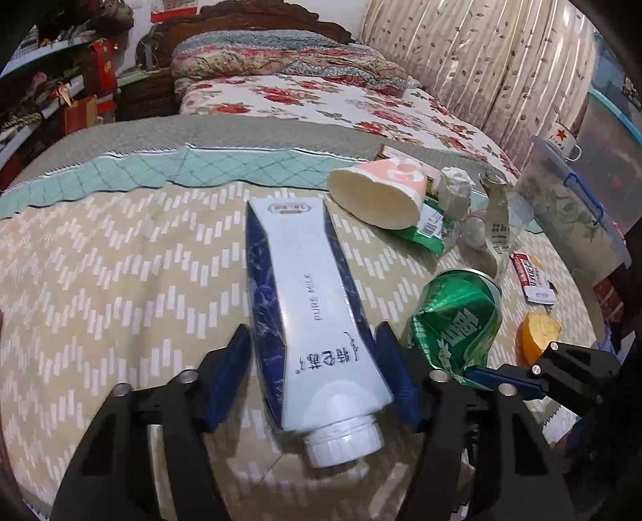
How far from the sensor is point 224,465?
3.37 inches

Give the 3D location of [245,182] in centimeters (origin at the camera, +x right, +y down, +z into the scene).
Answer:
(-6.5, -8.1, 21.4)

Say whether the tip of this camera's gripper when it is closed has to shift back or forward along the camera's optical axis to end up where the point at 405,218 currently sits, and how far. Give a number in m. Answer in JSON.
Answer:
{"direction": "forward", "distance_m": 0.055}

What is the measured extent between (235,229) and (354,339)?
12.6cm

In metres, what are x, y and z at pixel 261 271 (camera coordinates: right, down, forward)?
(-0.024, 0.001, 0.107)

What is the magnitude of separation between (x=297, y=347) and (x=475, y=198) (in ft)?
1.373

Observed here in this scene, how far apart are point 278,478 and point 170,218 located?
190mm

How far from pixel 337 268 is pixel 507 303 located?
220mm

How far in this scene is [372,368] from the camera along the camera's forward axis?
0.293ft

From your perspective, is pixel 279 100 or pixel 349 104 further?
pixel 349 104

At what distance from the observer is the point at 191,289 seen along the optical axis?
0.457ft

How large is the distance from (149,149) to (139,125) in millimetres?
135

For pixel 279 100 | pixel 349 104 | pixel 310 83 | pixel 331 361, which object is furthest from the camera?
pixel 310 83

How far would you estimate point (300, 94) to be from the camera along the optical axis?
0.743 m

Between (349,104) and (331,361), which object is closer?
(331,361)

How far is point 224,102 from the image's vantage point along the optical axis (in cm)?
57.5

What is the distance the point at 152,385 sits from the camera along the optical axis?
3.89 inches

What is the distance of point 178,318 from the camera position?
126 mm

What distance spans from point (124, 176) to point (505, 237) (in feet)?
1.304

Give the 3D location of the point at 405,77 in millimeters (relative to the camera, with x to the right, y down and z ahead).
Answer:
(547, -1159, 1081)

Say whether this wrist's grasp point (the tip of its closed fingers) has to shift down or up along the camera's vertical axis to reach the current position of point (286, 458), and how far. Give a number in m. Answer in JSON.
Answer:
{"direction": "down", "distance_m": 0.060}

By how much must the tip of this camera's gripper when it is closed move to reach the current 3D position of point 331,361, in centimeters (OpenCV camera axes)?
(0.6, 0.0, -4.2)

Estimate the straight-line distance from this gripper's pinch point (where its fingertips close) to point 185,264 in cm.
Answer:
9.6

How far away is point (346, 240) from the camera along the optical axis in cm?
19.8

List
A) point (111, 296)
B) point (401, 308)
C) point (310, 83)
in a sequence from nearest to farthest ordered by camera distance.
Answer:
point (111, 296), point (401, 308), point (310, 83)

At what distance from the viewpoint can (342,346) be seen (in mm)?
92

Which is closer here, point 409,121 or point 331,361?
point 331,361
